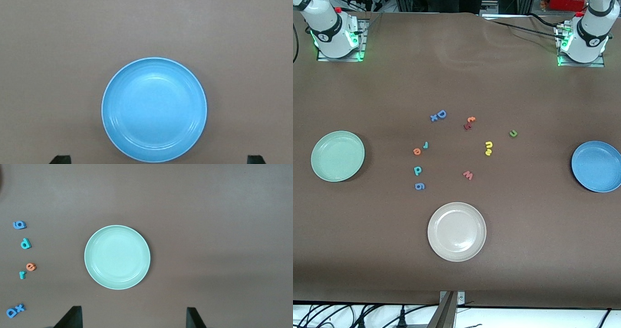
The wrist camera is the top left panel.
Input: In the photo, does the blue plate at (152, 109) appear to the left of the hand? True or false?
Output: True.
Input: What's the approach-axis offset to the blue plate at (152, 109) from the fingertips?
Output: 404mm.
